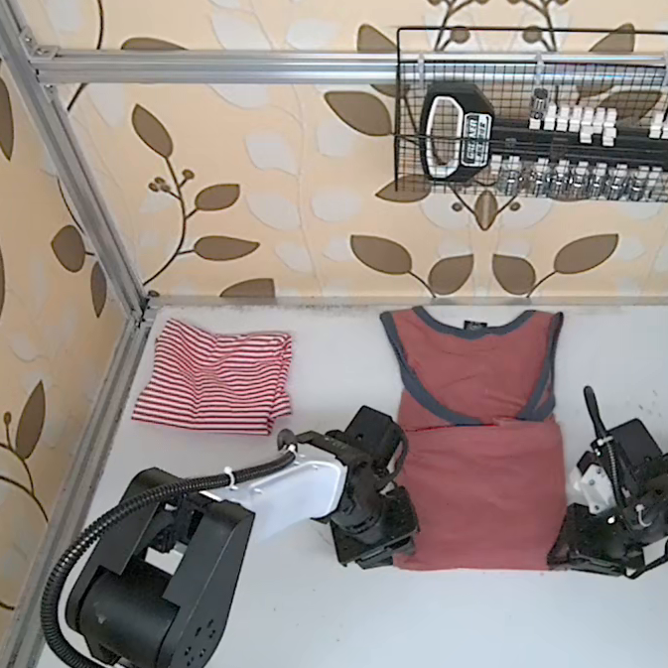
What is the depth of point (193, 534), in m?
0.538
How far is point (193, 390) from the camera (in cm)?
108.6
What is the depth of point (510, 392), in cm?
110.8
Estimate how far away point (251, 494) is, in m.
0.555
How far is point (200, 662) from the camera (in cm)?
50.6
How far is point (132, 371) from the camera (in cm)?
115.5
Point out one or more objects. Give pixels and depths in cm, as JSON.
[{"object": "red white striped tank top", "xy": [199, 378], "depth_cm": 111.2}]
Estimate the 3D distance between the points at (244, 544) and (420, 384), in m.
0.615
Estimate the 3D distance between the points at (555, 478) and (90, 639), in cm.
63.4
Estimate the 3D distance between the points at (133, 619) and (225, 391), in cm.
62.2
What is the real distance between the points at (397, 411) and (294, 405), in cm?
16.0
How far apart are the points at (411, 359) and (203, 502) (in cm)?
62.4
